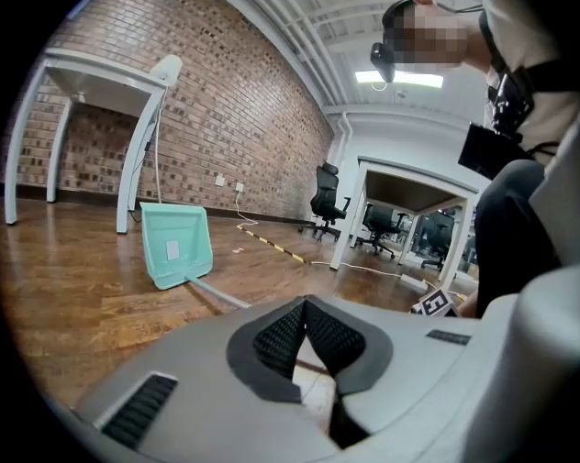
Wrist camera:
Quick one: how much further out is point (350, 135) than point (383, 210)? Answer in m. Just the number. 0.42
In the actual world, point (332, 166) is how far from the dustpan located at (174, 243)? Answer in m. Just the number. 2.17
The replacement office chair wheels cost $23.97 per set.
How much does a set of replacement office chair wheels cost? A set costs $23.97.
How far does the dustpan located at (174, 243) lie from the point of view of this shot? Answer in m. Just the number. 0.39
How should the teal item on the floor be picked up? By its long handle
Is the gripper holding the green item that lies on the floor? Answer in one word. No
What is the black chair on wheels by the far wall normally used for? Sitting at a desk
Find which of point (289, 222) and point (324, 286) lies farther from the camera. point (289, 222)
